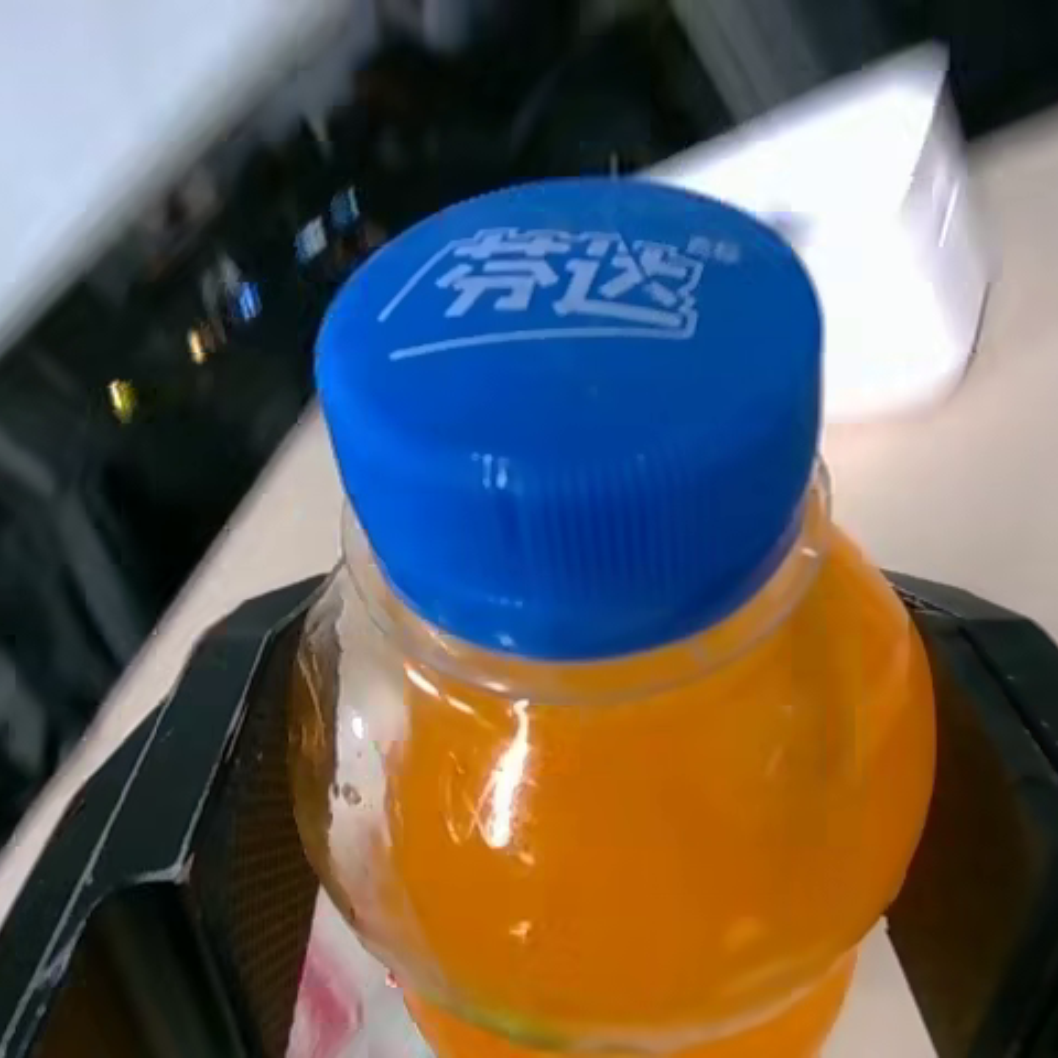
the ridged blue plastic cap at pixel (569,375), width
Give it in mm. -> About 33 millimeters across.
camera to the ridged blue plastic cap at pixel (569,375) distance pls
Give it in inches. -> 2.2 inches from the camera.
